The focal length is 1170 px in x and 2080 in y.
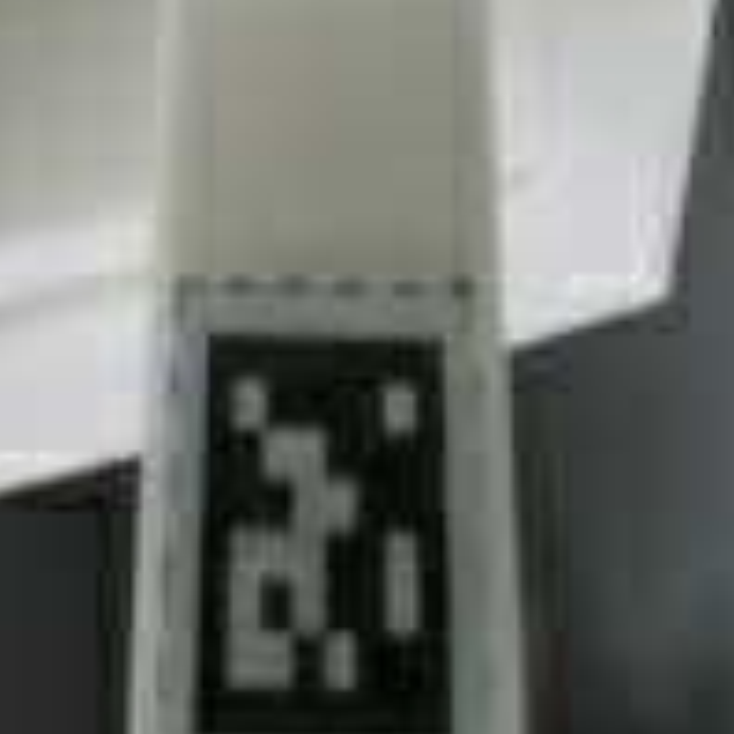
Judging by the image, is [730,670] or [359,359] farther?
[730,670]

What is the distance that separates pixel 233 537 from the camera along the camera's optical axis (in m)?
0.097

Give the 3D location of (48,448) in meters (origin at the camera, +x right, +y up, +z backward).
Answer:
(-0.043, -0.006, -0.158)

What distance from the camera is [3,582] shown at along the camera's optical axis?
23.4 cm

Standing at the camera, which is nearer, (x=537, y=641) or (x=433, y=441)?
(x=433, y=441)

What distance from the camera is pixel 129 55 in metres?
0.153

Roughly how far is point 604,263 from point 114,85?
0.067m

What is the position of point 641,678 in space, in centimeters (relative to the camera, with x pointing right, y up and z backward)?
(7.1, -4.5, -30.3)

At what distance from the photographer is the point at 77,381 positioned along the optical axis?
0.154m

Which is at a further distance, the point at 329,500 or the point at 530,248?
the point at 530,248

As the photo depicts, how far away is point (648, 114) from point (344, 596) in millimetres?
71

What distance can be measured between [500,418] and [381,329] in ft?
0.037

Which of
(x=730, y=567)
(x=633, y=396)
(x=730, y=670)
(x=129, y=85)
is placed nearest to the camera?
(x=129, y=85)

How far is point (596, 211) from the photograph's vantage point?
0.156m

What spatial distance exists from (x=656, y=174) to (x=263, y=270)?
7.0 cm

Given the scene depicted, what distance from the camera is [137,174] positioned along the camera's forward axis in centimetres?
14.7

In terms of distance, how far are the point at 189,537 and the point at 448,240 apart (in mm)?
28

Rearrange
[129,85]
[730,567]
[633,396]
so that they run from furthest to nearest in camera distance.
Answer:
1. [730,567]
2. [633,396]
3. [129,85]

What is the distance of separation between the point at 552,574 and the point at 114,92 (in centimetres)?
14.6

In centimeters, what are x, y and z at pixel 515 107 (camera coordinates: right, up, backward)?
(1.8, 1.8, -14.4)

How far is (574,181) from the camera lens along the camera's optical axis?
0.152 meters

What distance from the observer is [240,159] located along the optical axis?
0.107 metres

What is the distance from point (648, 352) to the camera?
9.11 inches
